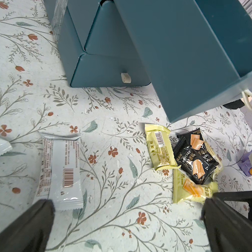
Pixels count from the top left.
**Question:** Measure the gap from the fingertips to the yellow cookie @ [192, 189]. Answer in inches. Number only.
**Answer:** 8.7

